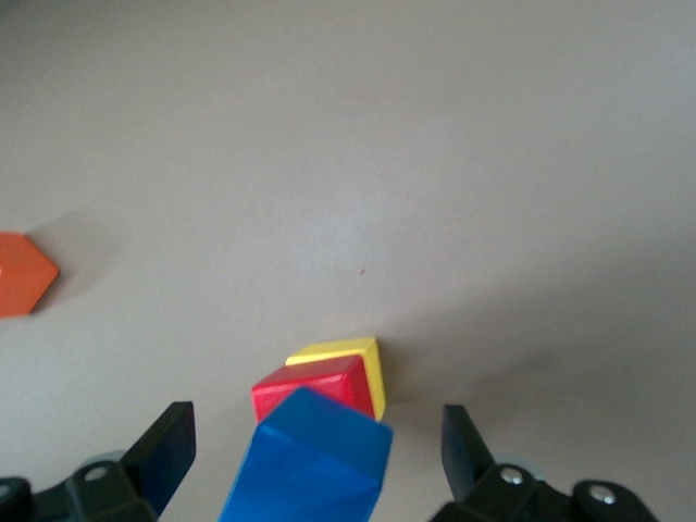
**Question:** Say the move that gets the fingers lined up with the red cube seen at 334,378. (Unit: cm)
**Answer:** 0.3 centimetres right; 0.0 centimetres up

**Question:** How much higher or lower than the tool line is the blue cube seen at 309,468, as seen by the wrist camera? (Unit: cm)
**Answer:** 0.6 centimetres down

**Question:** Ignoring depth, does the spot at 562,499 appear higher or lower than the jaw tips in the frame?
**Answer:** lower

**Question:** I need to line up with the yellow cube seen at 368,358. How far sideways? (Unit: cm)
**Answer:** 2.2 centimetres right

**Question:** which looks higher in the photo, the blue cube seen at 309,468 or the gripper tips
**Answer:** the gripper tips

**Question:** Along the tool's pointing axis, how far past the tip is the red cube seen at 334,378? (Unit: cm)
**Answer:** 3.6 centimetres

